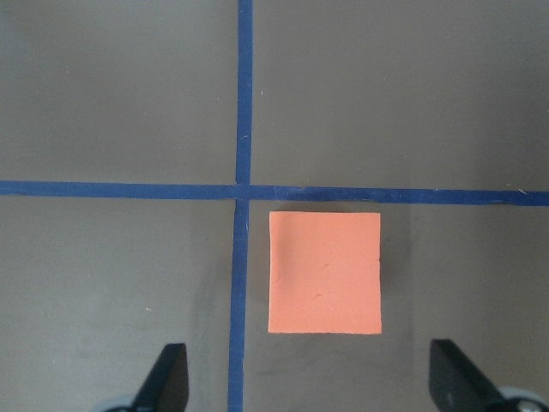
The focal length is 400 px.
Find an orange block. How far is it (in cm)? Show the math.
Location: (324, 272)
Opposite edges: (324, 332), (325, 212)
Size in pixels = √((325 − 324)² + (332 − 212)²) = 120 px
Real size ≈ 6.2 cm
Depth = focal length × real size / size in pixels = 400 × 6.2 / 120 = 20.7 cm
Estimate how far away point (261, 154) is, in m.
0.263
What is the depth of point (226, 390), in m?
0.258
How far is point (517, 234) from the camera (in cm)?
25.8
